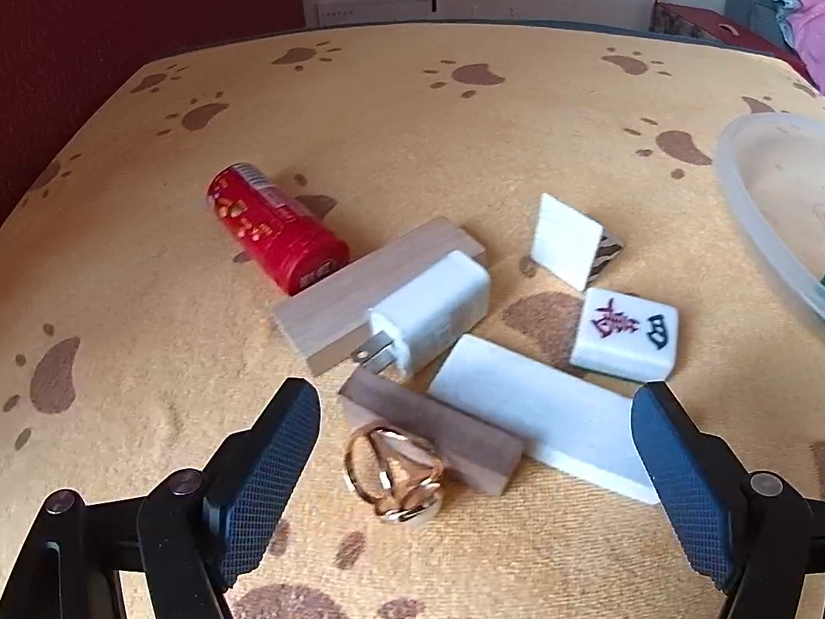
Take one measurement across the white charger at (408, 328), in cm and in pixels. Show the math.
Physical size ≈ 5.6 cm
Endpoints: (360, 364), (486, 272)
Apparent size = √((486 - 360)² + (364 - 272)²) = 156 px
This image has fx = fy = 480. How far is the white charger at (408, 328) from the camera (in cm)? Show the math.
Depth = focal length · physical size / apparent size = 480 · 5.6 / 156 = 17.2 cm
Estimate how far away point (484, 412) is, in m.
0.152
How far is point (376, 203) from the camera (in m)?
0.245
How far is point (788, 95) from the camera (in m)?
0.391
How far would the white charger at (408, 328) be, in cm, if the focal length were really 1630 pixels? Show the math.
Depth = focal length · physical size / apparent size = 1630 · 5.6 / 156 = 58.5 cm
